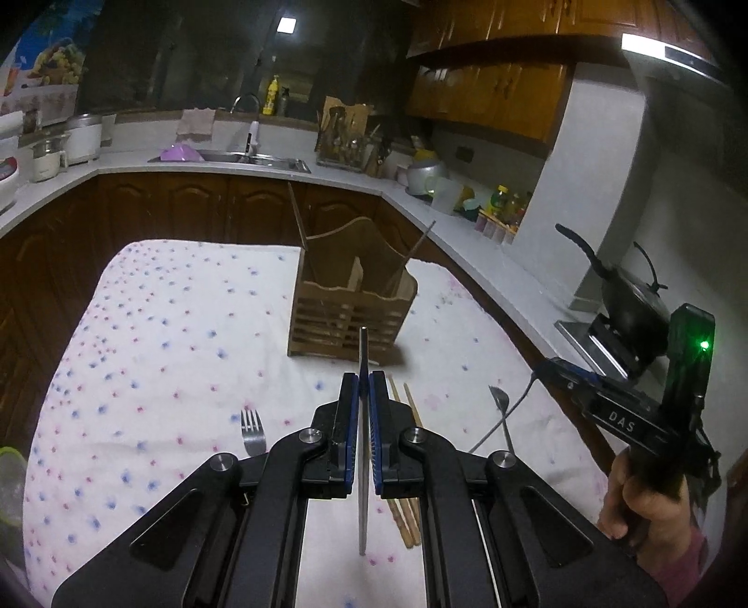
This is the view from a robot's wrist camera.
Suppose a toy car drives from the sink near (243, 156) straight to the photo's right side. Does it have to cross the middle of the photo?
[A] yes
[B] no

A

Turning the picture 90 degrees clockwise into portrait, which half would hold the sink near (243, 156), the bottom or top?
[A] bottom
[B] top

B

